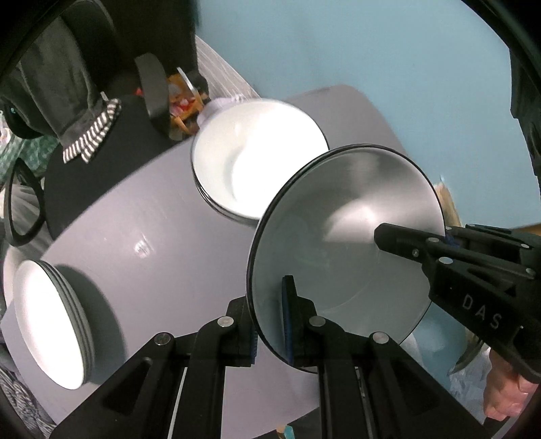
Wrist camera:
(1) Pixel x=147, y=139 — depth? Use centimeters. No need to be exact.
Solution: Around 43 centimeters
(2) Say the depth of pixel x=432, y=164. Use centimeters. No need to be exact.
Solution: Around 24 centimeters
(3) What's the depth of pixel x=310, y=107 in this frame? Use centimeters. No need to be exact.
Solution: Around 25 centimeters
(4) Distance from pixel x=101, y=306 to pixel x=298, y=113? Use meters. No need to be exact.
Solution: Around 0.30 meters
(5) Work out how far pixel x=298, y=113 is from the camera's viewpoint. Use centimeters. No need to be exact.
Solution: Around 17 centimeters
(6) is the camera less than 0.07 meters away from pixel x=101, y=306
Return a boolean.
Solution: False
